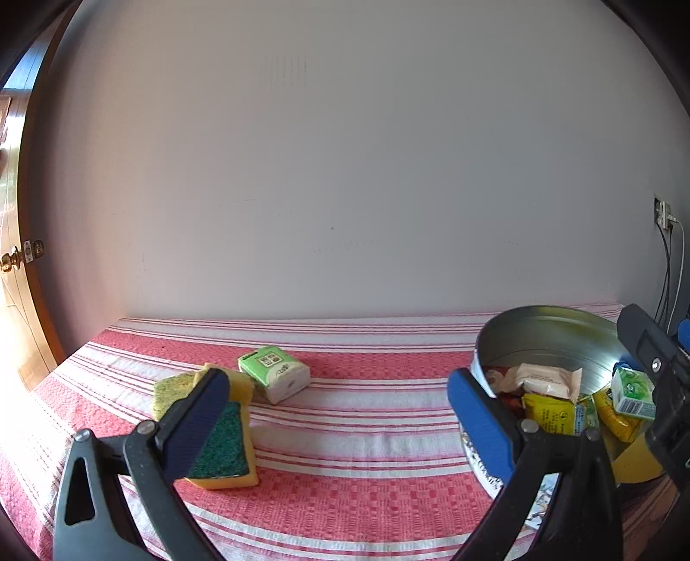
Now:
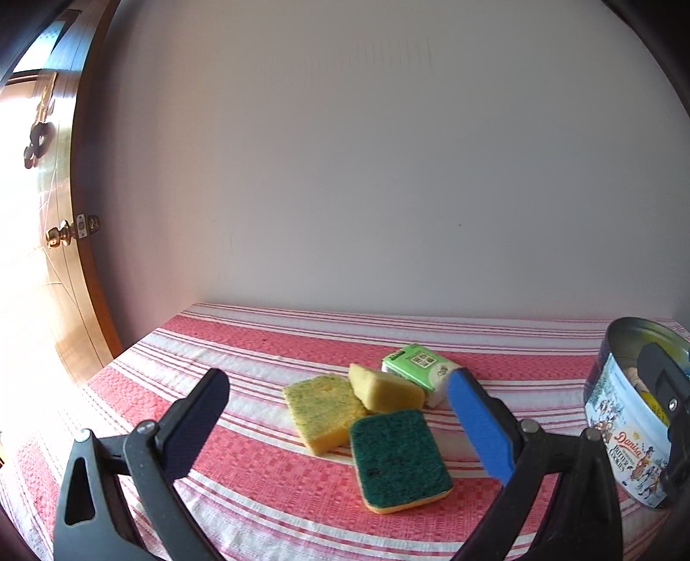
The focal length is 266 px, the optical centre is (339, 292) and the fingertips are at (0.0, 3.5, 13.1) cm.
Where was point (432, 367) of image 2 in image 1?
[275, 366]
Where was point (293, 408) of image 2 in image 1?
[156, 398]
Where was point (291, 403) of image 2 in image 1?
[156, 394]
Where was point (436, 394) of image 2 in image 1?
[272, 390]
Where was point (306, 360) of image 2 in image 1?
[189, 362]
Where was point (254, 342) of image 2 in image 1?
[155, 349]
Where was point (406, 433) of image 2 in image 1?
[219, 420]
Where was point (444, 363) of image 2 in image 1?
[288, 362]
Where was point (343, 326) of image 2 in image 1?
[229, 332]
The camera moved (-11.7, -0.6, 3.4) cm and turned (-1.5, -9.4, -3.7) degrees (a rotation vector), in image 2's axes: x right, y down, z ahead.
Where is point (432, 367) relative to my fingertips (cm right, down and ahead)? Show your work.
Same point in image 1: (275, 366)
Lens distortion: too large to triangulate
Depth by eye ≈ 23.2 cm
Right of the camera ≈ 8.8 cm
Down from the camera ≈ 7.0 cm
From the fingertips = (right, down, depth) − fingertips = (8.8, 7.0, 23.2) − (0.0, 3.5, 13.1) = (8.8, 3.5, 10.1) cm
Is that point where the fingertips would close? no
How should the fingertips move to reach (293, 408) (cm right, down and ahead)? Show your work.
Same point in image 1: (156, 398)
Lens distortion: too large to triangulate
Depth by eye ≈ 20.3 cm
Right of the camera ≈ -3.8 cm
Down from the camera ≈ 9.5 cm
From the fingertips = (right, down, depth) − fingertips = (-3.8, 9.5, 20.3) − (0.0, 3.5, 13.1) = (-3.8, 6.0, 7.2) cm
Is that point where the fingertips would close? no
